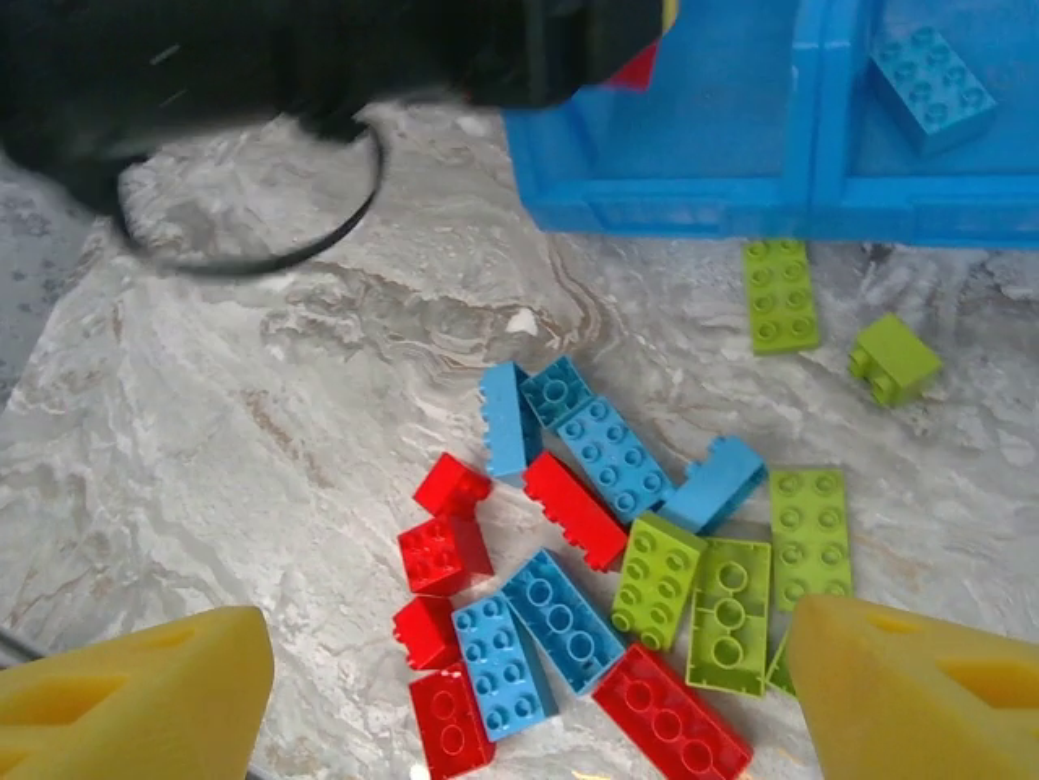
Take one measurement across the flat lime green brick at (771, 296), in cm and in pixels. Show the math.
True span ≈ 3.1 cm
Edges: (749, 300), (812, 291)
Span in the image = √((812 − 749)² + (300 − 291)²) = 64 px
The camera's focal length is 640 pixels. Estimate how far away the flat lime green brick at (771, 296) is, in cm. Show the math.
Depth = focal length × true span / span in the image = 640 × 3.1 / 64 = 31.0 cm
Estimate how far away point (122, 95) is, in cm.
13.1
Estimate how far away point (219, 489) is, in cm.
45.2
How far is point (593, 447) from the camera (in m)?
0.33
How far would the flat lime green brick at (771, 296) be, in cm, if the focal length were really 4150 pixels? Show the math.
Depth = focal length × true span / span in the image = 4150 × 3.1 / 64 = 201.0 cm
